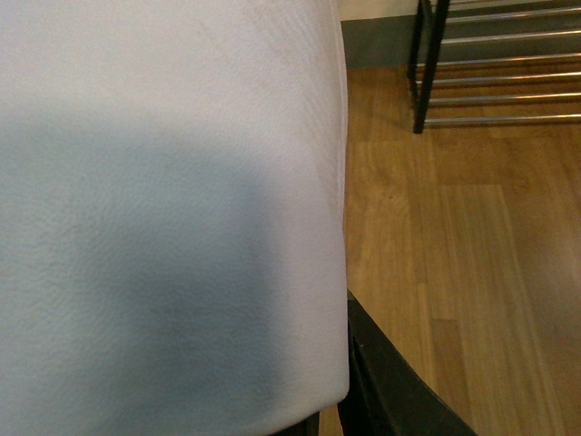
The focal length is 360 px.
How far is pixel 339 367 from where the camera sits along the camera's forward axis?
7.0 cm

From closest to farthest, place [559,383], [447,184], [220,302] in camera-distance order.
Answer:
1. [220,302]
2. [559,383]
3. [447,184]

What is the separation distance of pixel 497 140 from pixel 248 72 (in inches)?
27.13

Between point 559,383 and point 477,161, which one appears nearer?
point 559,383

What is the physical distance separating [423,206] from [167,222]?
23.07 inches

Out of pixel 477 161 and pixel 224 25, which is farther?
pixel 477 161

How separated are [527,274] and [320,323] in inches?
21.85

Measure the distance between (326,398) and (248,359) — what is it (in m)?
0.016

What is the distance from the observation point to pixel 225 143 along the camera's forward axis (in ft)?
0.207

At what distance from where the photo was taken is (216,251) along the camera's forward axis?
0.062 meters

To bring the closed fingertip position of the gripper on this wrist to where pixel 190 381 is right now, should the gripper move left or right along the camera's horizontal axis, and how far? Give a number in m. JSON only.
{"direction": "left", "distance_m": 0.025}

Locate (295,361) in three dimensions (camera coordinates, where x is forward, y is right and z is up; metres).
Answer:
(0.065, 0.001, -0.025)

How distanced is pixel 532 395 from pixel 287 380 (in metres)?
0.513

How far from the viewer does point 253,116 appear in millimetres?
66

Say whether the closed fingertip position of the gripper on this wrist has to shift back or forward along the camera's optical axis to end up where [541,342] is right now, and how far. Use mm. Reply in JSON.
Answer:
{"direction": "forward", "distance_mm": 364}

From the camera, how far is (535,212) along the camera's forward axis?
55.3cm

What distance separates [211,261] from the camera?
0.200ft

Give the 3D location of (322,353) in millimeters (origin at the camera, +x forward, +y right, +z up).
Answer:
(68, 6, -25)

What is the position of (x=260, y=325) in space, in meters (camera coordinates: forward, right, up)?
(0.062, -0.005, -0.018)

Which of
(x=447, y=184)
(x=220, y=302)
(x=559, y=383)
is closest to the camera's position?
(x=220, y=302)

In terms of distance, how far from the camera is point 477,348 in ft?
1.563

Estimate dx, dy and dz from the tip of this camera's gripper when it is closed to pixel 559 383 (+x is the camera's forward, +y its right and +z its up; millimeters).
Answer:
(338, 321, -175)

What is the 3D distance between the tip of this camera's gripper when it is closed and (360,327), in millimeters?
27

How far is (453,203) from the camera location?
588 millimetres

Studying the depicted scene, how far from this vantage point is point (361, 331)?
75 mm

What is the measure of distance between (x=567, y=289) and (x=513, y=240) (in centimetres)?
9.3

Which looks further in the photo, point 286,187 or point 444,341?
point 444,341
